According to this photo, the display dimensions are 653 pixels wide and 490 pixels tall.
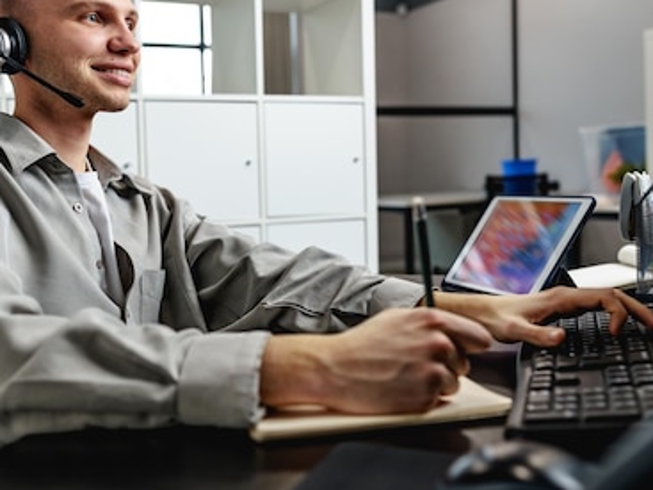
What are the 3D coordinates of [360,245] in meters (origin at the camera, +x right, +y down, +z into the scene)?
(0.12, 0.00, 2.83)

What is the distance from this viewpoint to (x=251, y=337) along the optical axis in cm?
64

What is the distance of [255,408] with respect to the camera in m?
0.61

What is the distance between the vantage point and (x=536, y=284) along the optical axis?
3.58 feet

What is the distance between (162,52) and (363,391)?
17.3 ft

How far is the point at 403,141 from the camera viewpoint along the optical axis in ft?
20.0

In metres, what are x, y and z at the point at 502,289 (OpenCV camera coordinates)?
(0.25, 0.06, 1.13)

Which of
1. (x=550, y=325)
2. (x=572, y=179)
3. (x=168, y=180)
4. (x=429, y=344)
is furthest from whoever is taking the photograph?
(x=572, y=179)

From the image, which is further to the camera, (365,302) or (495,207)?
(495,207)

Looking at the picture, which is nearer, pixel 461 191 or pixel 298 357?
pixel 298 357

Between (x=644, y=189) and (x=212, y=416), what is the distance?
929 mm

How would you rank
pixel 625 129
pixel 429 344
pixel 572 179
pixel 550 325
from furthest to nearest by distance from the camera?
pixel 572 179 → pixel 625 129 → pixel 550 325 → pixel 429 344

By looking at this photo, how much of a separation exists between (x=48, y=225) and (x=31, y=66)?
12.0 inches

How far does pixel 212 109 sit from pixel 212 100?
3 cm

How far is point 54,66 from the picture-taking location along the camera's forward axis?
113 centimetres

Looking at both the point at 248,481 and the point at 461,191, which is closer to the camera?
the point at 248,481

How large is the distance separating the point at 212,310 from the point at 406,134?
5.06 m

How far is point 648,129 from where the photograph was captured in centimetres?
323

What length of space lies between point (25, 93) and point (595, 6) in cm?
397

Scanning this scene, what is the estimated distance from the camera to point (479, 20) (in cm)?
529

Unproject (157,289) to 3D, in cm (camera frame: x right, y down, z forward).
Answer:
(-26, 7, 115)

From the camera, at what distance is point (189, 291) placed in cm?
118

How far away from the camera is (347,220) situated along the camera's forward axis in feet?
9.20
